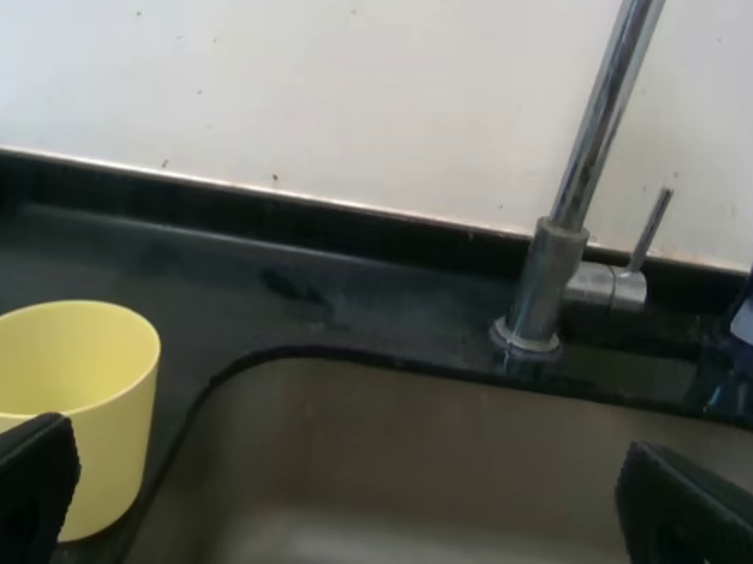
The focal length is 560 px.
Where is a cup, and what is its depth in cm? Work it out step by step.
Location: (62, 357)
Endpoints: (1, 316), (141, 472)
Size in pixels = sqrt((141 - 1)^2 + (472 - 316)^2) = 210 px
True size: about 9.2 cm
Depth = focal length * true size / size in pixels = 560 * 9.2 / 210 = 24.5 cm
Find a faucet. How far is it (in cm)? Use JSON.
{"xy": [561, 278], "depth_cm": 39.5}
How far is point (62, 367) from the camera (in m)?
0.264
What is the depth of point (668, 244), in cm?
50.0
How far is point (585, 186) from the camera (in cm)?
37.6
